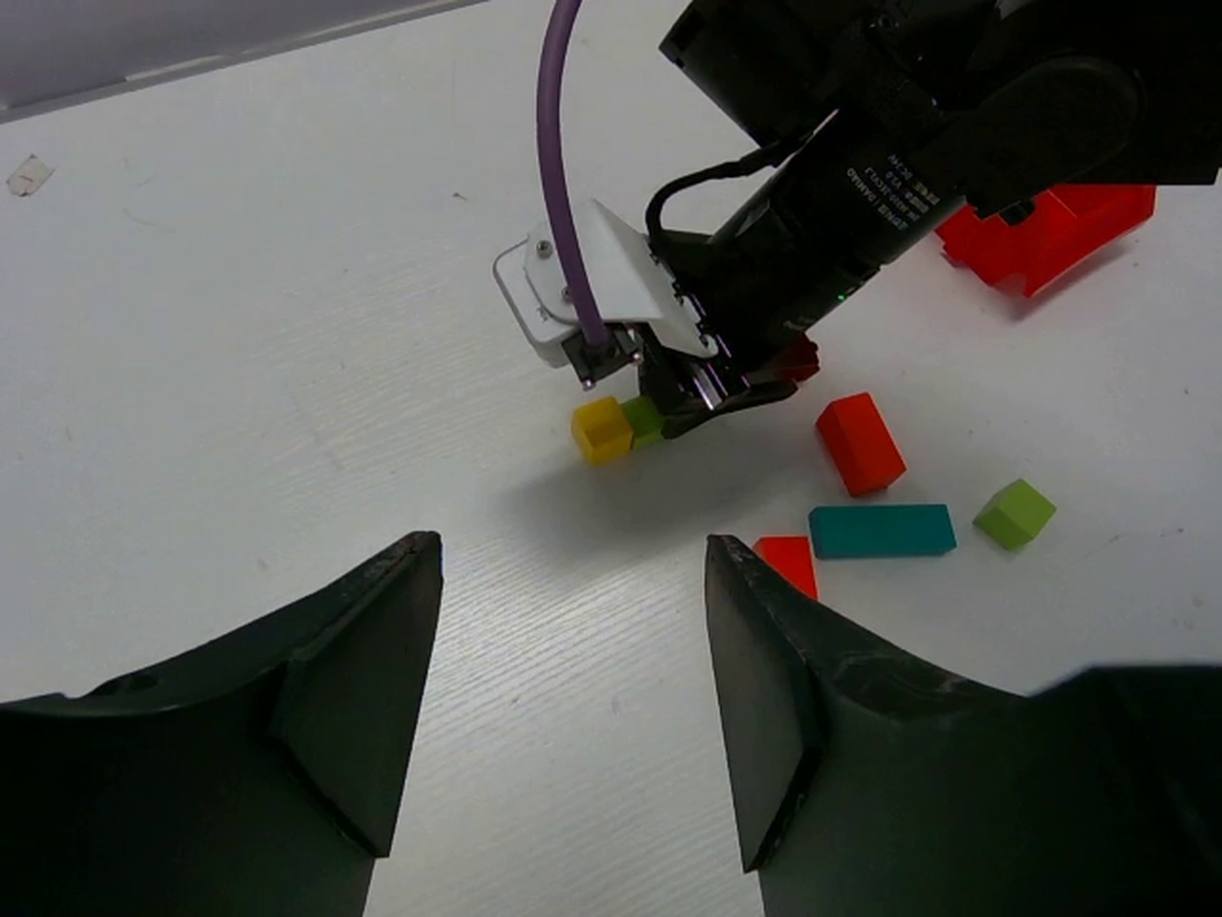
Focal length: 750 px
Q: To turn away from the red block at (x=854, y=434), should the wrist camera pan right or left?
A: left
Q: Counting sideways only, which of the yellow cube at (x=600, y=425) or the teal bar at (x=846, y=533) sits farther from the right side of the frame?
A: the yellow cube
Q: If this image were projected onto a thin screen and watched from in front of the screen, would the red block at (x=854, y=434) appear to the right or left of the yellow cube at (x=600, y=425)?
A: right
